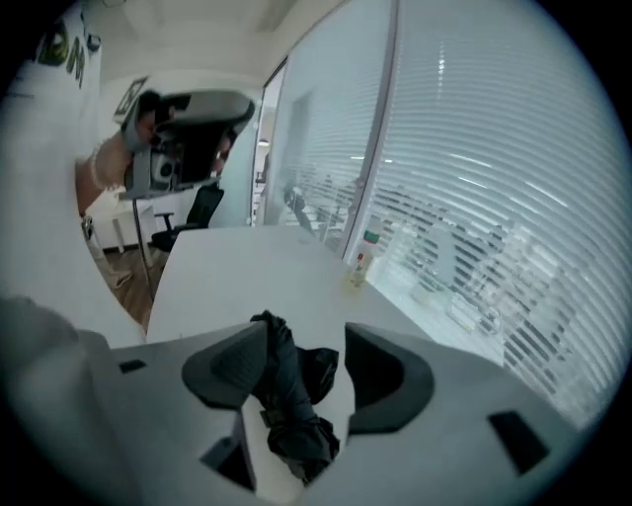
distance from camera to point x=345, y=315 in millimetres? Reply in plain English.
That's 335 mm.
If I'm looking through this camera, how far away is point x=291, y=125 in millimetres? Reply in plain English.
I'd say 864 mm.
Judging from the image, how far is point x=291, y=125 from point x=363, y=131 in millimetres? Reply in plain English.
Roughly 700 mm.
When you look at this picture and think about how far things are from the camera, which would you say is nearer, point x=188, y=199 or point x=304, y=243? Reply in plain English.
Point x=304, y=243 is closer to the camera.
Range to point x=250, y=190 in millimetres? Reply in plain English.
I'd say 1376 mm.
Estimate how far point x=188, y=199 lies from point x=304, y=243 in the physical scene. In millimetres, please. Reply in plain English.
Best guess: 1371 mm.
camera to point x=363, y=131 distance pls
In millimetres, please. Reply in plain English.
I'd estimate 457 mm.
